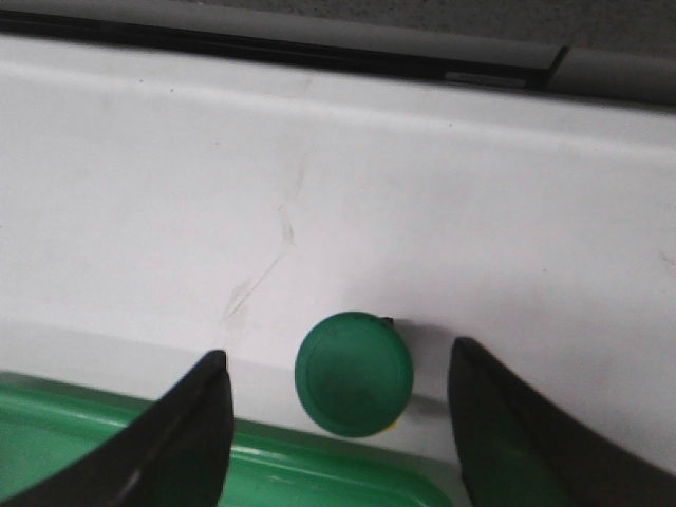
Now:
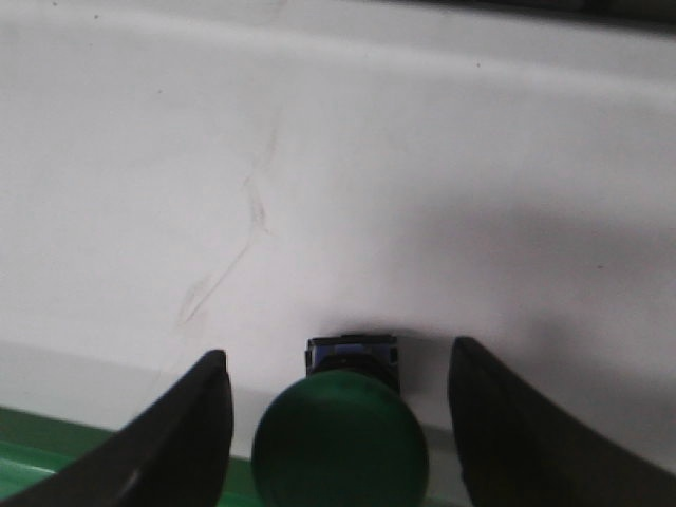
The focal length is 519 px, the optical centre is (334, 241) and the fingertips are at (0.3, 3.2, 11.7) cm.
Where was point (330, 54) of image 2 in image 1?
[343, 117]
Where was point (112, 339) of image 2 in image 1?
[171, 329]
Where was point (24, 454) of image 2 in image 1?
[99, 410]
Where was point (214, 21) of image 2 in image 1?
[259, 94]
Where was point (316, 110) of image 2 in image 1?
[333, 157]
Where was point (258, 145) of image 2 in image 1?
[288, 182]
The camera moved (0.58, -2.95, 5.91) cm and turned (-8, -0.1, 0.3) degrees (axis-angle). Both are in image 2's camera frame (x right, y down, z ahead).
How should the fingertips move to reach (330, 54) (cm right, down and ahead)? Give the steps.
Same point in image 1: (343, 117)
Lens distortion: small
Corrected for the turn = (343, 117) rotated by (8, 0.1, -0.3) degrees = (343, 37)
Disparity in y = 37 - 54 = -17 px
Pixels from centre = 37 - 241 = -204 px
Depth = (focal length · move down - pixels from centre · move ahead) / disparity = (519 · (-2.95) - (-204) · 5.91) / (-17) = (-1531.05 - (-1205.64)) / (-17) = -325.41 / (-17) = 19.1 cm
Right of the camera = (x - centre x) · depth / focal length = (330 - 334) · 19.1 / 519 = -0.1 cm
Down from the camera = (y - centre y) · depth / focal length = (54 - 241) · 19.1 / 519 = -6.9 cm
From the fingertips = (right, down, depth) - fingertips = (-0.1, -6.9, 19.1) - (0.3, 3.2, 11.7) = (-0.4, -10.1, 7.4) cm
Between the fingers? no
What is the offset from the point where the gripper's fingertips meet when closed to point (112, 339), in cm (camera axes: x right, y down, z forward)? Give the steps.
Same point in image 1: (171, 329)
Lens distortion: small
Corrected for the turn = (171, 329) rotated by (8, 0.1, -0.3) degrees = (175, 257)
Disparity in y = 257 - 339 = -82 px
Pixels from centre = 257 - 241 = 16 px
Depth = (focal length · move down - pixels from centre · move ahead) / disparity = (519 · (-2.95) - 16 · 5.91) / (-82) = (-1531.05 - 94.56) / (-82) = -1625.61 / (-82) = 19.8 cm
Right of the camera = (x - centre x) · depth / focal length = (112 - 334) · 19.8 / 519 = -8.5 cm
Down from the camera = (y - centre y) · depth / focal length = (339 - 241) · 19.8 / 519 = 3.7 cm
From the fingertips = (right, down, depth) - fingertips = (-8.5, 3.7, 19.8) - (0.3, 3.2, 11.7) = (-8.8, 0.5, 8.1) cm
Between the fingers? no
